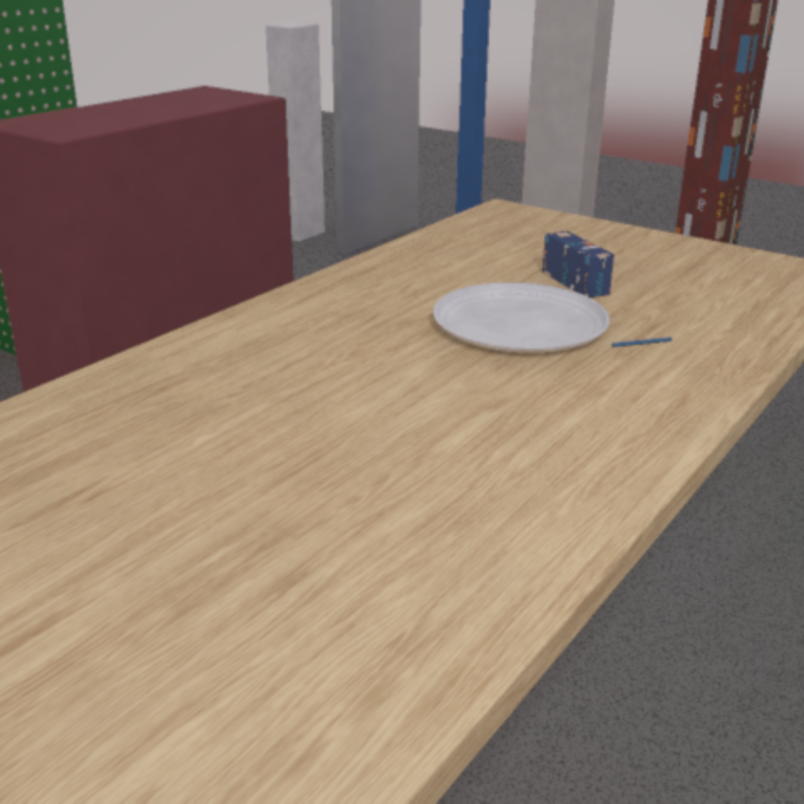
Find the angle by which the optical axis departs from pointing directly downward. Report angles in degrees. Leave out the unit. 63
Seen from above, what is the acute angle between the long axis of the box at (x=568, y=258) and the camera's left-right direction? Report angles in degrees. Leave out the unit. 66
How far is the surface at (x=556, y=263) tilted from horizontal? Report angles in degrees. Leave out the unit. 90
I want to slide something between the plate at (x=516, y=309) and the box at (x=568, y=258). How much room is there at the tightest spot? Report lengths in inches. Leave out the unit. 1.0
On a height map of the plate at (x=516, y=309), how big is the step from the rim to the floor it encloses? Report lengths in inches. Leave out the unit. 0.5
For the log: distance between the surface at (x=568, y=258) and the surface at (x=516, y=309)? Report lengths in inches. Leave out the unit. 4.5
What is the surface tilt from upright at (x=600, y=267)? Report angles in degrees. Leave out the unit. 0
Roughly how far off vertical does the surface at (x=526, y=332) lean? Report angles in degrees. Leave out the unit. 90
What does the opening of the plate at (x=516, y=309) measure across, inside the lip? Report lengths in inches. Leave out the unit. 7.4
